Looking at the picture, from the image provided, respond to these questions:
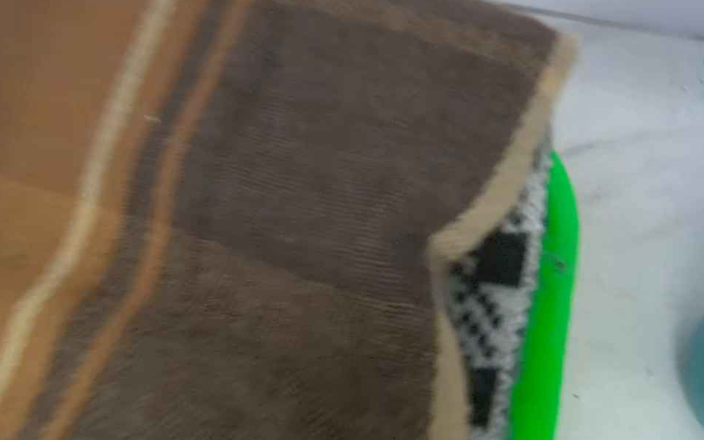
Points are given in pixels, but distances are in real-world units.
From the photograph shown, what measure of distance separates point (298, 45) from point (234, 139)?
3.8 centimetres

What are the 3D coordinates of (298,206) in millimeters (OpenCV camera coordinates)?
(-18, -4, 166)

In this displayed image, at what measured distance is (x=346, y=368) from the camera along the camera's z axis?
0.489ft

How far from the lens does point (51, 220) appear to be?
0.179m

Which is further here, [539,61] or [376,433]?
[539,61]

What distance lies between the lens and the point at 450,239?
160 mm

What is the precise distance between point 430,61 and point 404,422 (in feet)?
0.359

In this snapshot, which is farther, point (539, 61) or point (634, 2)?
point (634, 2)

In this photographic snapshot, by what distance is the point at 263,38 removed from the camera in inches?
7.25

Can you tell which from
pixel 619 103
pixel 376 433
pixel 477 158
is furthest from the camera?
pixel 619 103

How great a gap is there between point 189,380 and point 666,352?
11.45 inches

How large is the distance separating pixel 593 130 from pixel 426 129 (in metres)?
0.254

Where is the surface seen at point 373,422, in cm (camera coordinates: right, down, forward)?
(0.6, 5.6, 14.1)

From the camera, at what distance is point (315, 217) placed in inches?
6.46

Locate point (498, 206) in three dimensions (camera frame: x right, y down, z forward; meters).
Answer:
(0.047, -0.003, 0.165)

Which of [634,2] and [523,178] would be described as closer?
[523,178]

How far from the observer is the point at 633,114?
0.380 meters

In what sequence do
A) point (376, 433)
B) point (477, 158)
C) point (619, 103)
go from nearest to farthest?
point (376, 433)
point (477, 158)
point (619, 103)

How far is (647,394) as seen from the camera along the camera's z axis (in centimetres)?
29.5

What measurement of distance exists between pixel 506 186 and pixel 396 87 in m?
0.048

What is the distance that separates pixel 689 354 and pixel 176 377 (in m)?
0.298

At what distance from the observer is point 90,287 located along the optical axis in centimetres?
16.8

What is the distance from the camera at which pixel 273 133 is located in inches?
6.84
